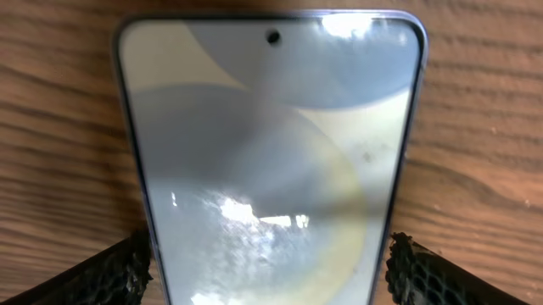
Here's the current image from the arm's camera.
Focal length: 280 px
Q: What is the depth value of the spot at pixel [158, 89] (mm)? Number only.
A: 73
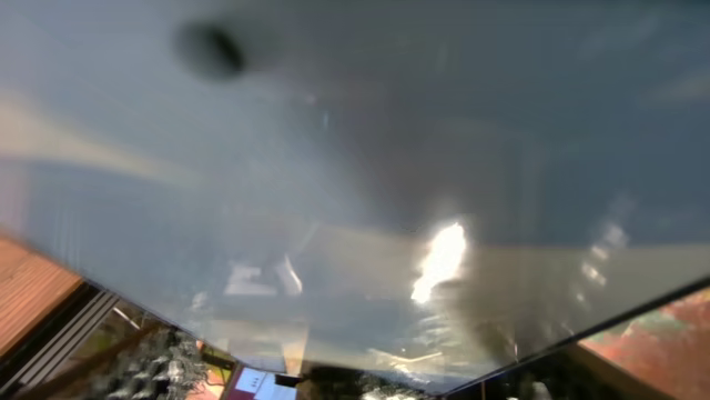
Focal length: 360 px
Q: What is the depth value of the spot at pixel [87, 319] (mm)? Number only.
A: 350
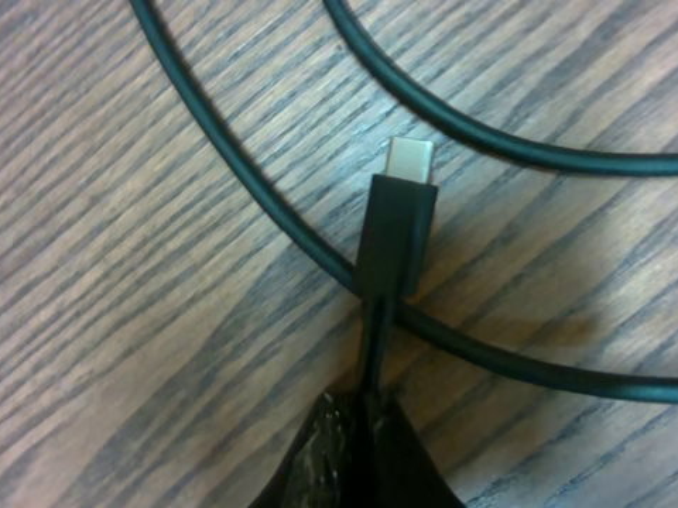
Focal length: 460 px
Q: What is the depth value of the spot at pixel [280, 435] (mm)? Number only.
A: 103
